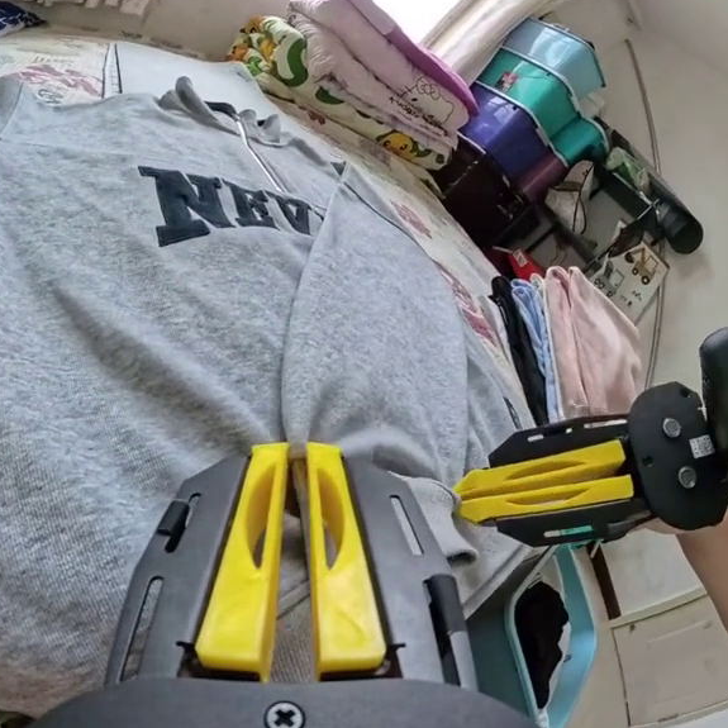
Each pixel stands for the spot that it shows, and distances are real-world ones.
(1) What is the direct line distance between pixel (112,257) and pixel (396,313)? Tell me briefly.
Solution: Going straight from pixel (112,257) to pixel (396,313) covers 0.348 meters.
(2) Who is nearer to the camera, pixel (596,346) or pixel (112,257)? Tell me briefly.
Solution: Depth-wise, of pixel (596,346) and pixel (112,257), the nearer is pixel (112,257).
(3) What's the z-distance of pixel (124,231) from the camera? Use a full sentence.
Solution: From where the picture was taken, pixel (124,231) is about 0.272 meters away.
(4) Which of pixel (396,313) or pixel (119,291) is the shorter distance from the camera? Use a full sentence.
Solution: Of pixel (396,313) and pixel (119,291), the shallower in depth is pixel (119,291).
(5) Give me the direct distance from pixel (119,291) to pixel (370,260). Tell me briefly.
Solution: The estimated distance from pixel (370,260) to pixel (119,291) is 0.385 meters.
